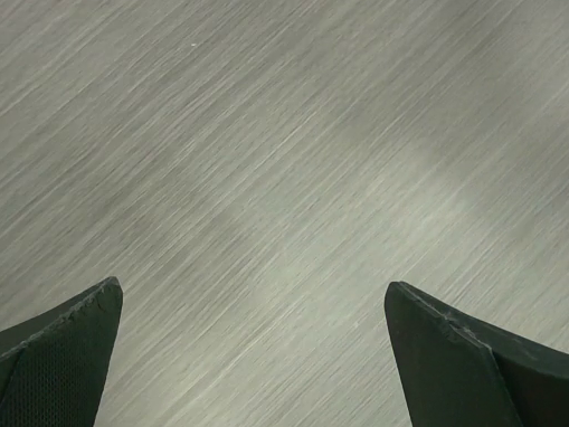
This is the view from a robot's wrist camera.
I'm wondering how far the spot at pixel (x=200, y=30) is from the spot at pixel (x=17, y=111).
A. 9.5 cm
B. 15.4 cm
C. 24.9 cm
B. 15.4 cm
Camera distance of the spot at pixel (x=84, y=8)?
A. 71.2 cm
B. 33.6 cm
B. 33.6 cm
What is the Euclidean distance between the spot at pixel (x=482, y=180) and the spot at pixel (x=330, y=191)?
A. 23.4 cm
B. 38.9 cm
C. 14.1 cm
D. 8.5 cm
C. 14.1 cm
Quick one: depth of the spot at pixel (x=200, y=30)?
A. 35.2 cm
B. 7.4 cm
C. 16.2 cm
A. 35.2 cm
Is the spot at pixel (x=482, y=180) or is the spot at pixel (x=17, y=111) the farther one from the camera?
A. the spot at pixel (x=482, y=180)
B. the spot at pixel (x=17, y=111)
A. the spot at pixel (x=482, y=180)
